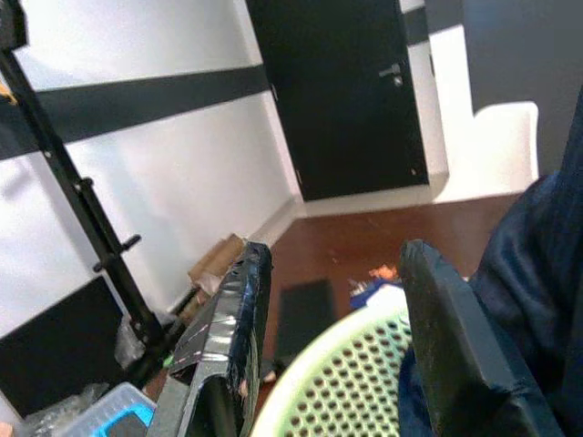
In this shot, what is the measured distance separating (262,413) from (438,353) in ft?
0.687

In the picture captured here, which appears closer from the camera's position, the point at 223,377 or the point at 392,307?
the point at 223,377

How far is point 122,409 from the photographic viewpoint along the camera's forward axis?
0.346 m

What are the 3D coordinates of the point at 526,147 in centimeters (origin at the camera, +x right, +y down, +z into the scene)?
(63.3, -19.0, 100.1)

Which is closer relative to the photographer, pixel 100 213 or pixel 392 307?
pixel 392 307

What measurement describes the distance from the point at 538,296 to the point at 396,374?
0.137 meters

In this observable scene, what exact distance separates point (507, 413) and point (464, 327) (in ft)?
0.049

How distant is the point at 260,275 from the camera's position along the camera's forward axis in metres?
0.088

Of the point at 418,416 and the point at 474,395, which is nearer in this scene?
the point at 474,395

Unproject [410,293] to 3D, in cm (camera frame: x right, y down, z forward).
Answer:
(3.0, 1.9, 9.4)

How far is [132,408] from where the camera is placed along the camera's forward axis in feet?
1.102

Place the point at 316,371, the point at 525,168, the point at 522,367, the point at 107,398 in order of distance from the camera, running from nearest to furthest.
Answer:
the point at 522,367, the point at 316,371, the point at 107,398, the point at 525,168

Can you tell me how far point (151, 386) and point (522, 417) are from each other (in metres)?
0.477

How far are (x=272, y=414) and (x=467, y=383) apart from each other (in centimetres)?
21.6

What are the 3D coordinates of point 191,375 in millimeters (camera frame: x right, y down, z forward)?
(-18, 28, 65)

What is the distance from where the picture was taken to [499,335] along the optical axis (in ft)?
0.219

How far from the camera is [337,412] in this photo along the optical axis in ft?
0.928

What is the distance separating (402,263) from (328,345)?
0.691ft

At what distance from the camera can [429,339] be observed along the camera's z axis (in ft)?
0.262

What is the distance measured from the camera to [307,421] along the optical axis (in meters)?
0.267

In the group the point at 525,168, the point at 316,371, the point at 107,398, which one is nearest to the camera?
the point at 316,371

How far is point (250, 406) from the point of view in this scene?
75 mm

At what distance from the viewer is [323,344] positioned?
0.295 metres
